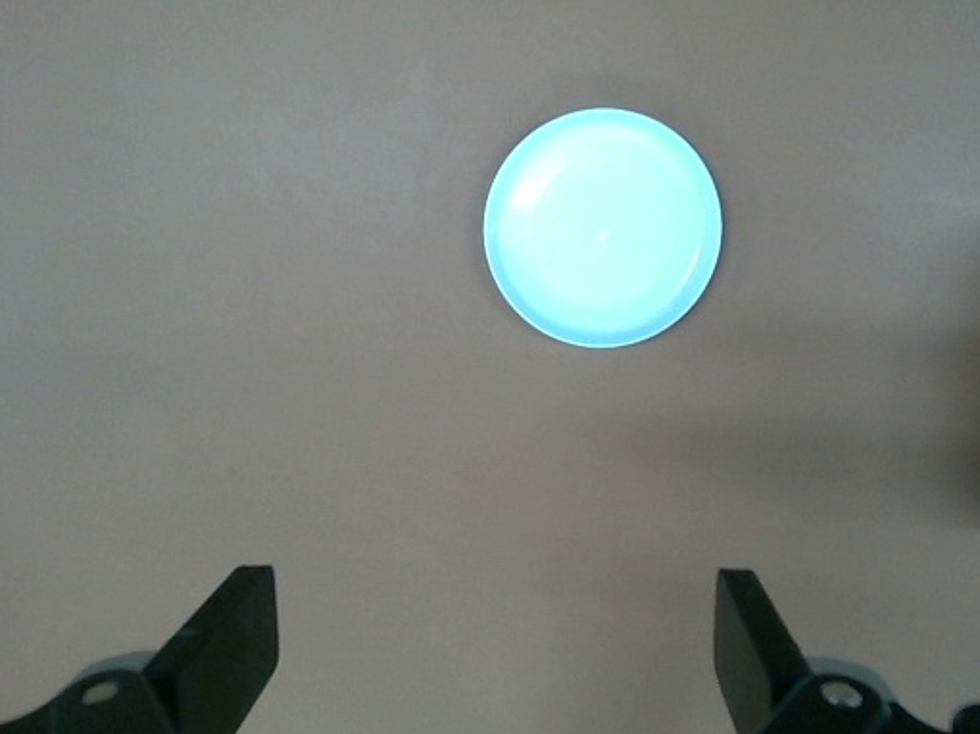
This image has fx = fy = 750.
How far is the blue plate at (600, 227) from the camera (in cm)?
58.8
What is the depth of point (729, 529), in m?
0.62
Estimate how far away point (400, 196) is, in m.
0.61
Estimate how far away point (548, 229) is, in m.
0.60
